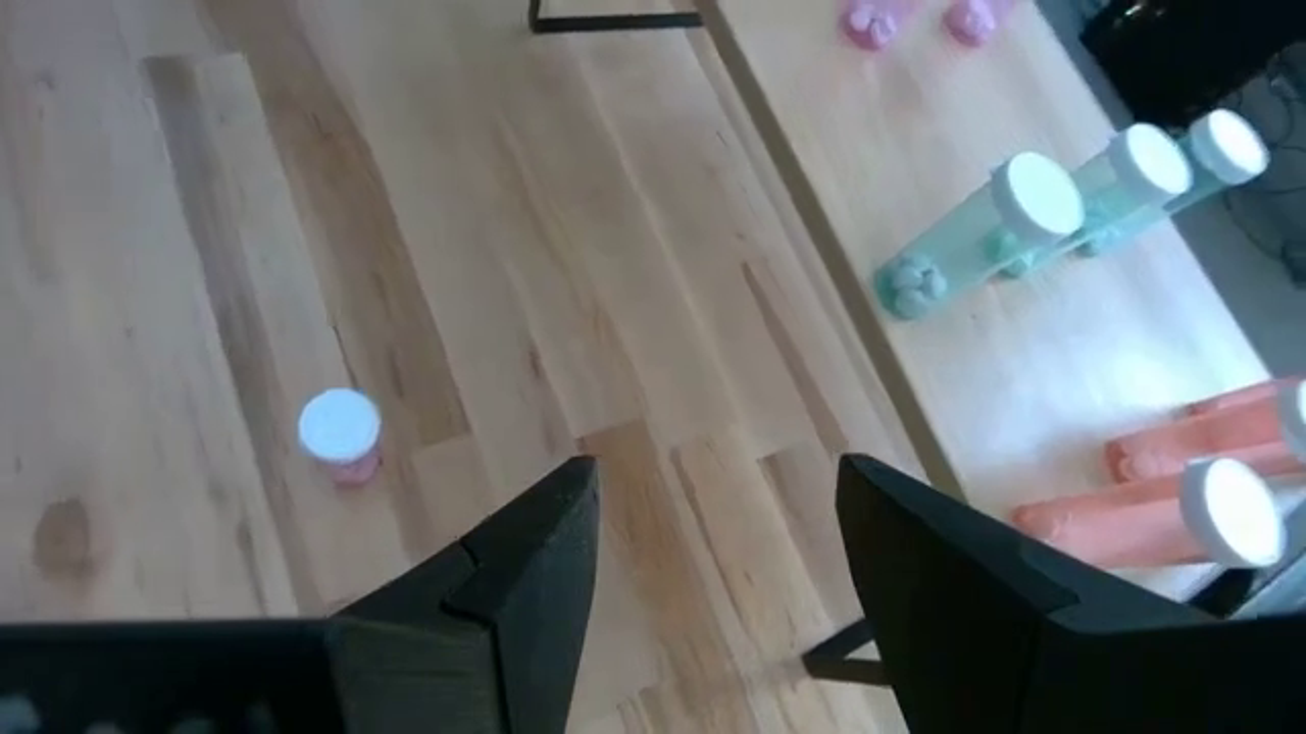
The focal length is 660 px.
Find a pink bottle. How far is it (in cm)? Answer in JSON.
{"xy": [1194, 516], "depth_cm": 15.8}
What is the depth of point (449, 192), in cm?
34.8
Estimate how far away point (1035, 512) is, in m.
0.207
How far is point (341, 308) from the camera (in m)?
0.308
